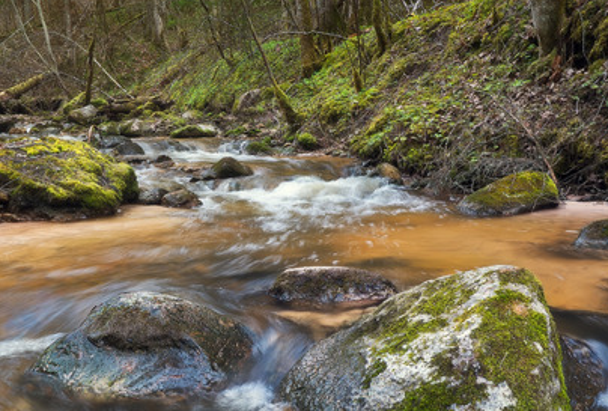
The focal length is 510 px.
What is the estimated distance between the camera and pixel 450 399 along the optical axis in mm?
2229

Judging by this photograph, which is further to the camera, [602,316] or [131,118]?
[131,118]

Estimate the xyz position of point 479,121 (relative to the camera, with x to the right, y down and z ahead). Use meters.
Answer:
(2.79, -1.32, 8.35)

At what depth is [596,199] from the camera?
6848 millimetres

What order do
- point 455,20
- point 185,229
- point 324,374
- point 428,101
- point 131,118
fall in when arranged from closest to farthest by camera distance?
point 324,374, point 185,229, point 428,101, point 455,20, point 131,118

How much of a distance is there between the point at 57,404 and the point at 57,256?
304 centimetres

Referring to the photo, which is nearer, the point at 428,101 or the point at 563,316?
the point at 563,316

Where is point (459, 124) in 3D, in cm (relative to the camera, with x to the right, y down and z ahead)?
(253, -130, 852)

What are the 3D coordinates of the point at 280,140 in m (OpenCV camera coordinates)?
(-0.64, -1.67, 13.54)

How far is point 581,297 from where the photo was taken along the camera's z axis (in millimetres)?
4034

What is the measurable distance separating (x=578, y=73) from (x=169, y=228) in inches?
259

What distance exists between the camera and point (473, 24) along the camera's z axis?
466 inches

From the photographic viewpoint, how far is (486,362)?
233 cm

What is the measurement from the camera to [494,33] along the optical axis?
10.8 meters

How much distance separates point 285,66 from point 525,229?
1391 cm

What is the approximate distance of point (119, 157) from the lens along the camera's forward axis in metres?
11.5

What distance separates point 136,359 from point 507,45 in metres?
9.55

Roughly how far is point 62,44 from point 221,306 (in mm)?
30438

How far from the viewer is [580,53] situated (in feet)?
27.6

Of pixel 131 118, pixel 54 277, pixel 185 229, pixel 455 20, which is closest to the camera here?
pixel 54 277

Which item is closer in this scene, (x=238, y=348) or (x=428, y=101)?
(x=238, y=348)

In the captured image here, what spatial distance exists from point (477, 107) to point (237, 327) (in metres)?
6.82

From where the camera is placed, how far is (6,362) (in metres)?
3.30
